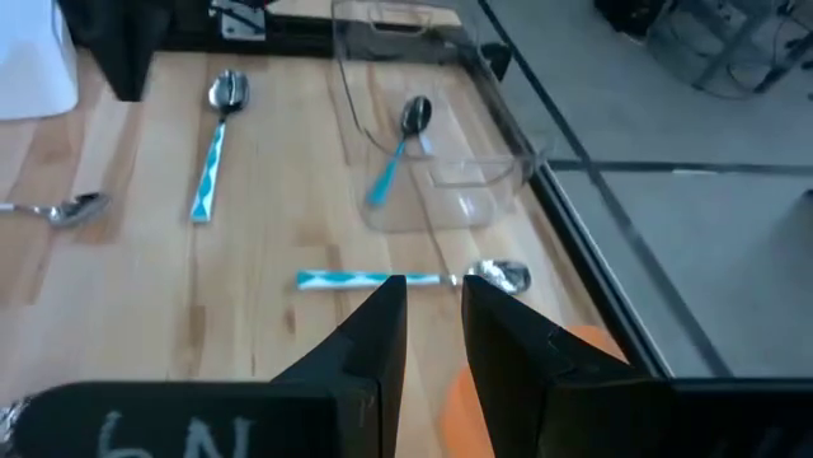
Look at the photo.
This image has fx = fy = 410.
<question>From the fingertips, how far forward (along the gripper axis) is the spoon seen at (230, 87)? Reply in plain English.</question>
<answer>Along where the gripper points, the separation between its tips and the spoon seen at (230, 87) is 37.2 cm.</answer>
<question>Could you tell me how far to the left or right the spoon seen at (230, 87) is from the fingers? Reply in plain English.</question>
<answer>In the left-right direction, the spoon seen at (230, 87) is displaced from the claw by 19.9 cm to the left.</answer>
<question>In the wrist-mounted camera's frame, is an up or a down shift needed to point at the spoon seen at (230, 87)? Reply in plain English.</question>
<answer>For the jaws to point directly at the spoon seen at (230, 87), the camera frame direction is up.</answer>
